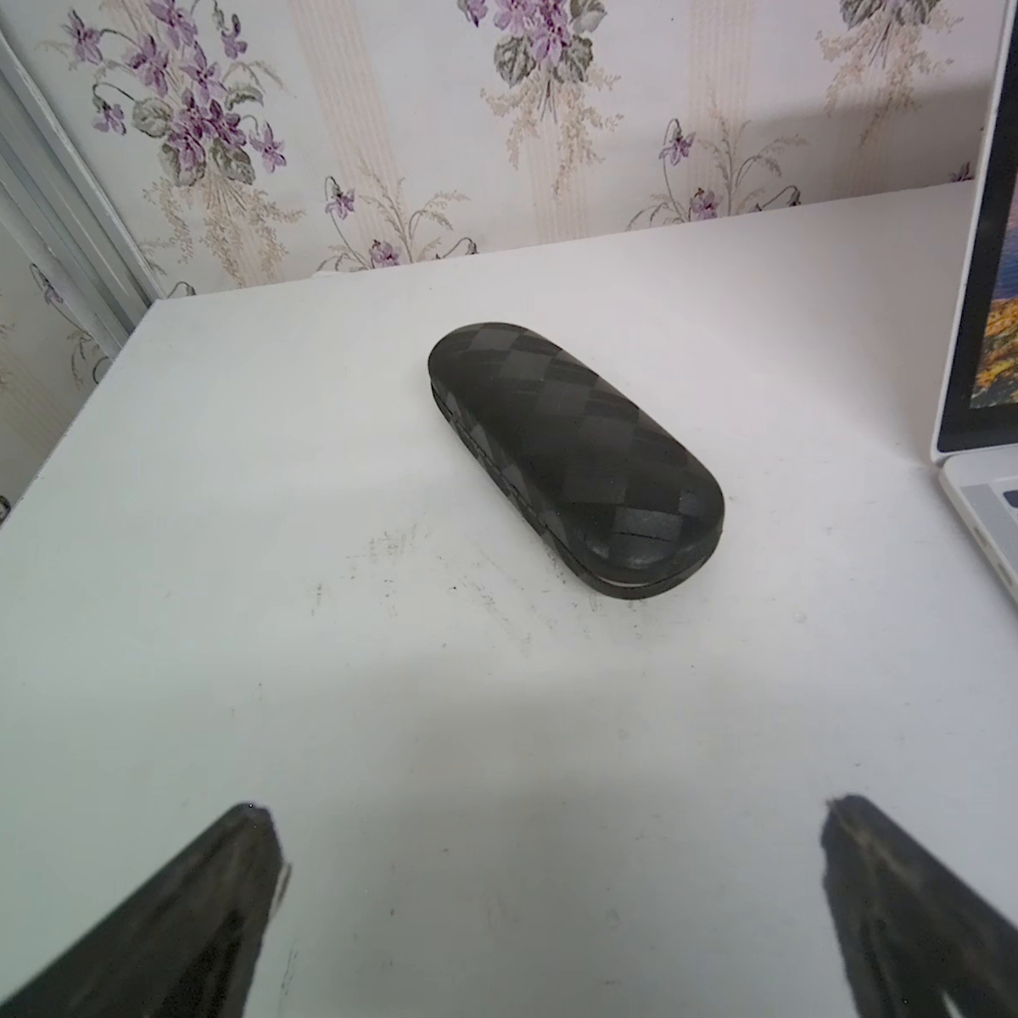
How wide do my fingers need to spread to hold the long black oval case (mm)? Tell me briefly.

Looks like 59 mm.

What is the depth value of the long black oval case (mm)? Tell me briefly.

193 mm or so.

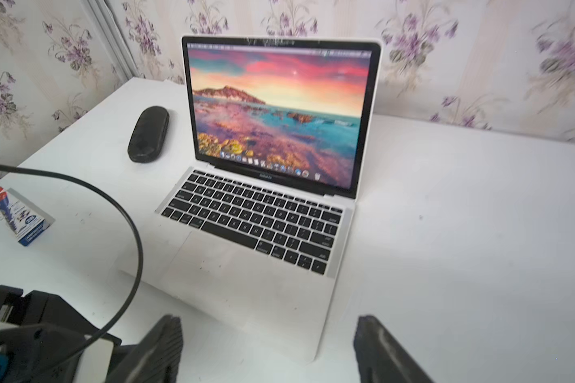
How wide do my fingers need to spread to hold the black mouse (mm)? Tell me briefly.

Looks like 70 mm.

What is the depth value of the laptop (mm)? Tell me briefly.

405 mm or so.

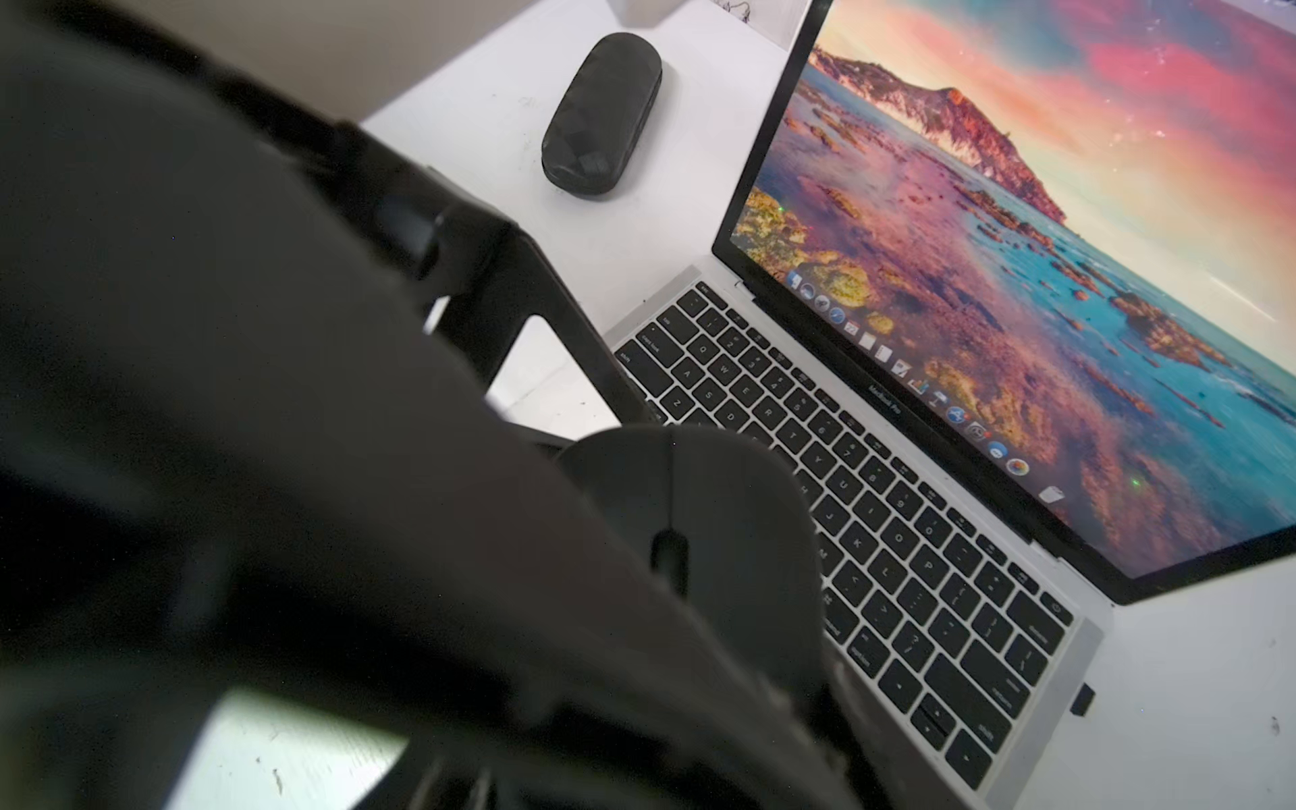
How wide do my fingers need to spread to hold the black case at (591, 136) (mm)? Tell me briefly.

Looks like 65 mm.

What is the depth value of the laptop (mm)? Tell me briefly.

227 mm or so.

